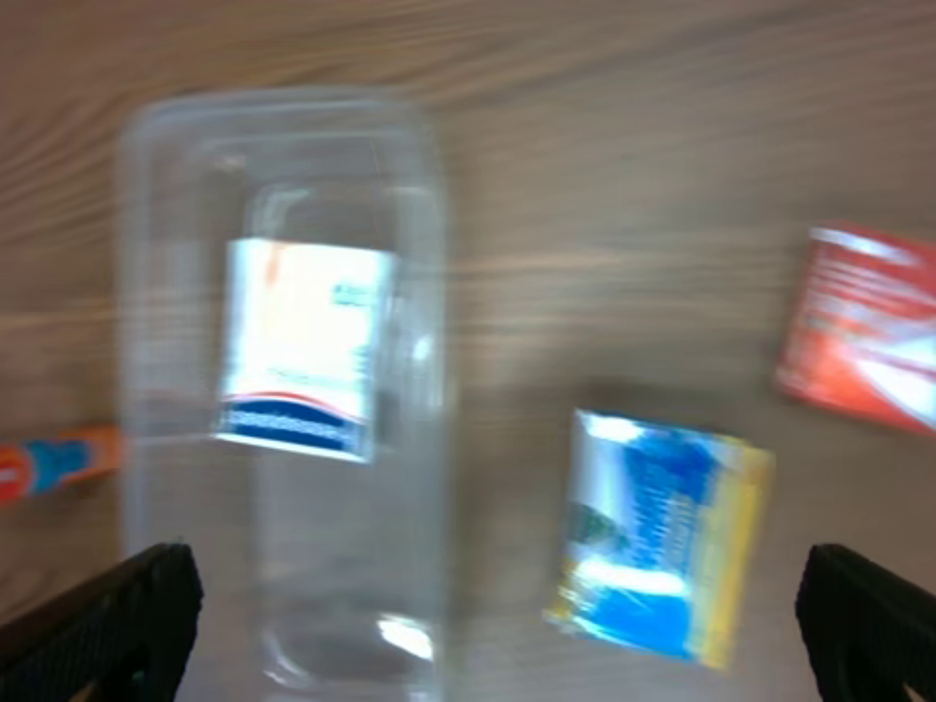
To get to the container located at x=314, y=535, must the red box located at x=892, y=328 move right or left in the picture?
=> left
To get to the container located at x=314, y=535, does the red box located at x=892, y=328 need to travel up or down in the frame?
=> down
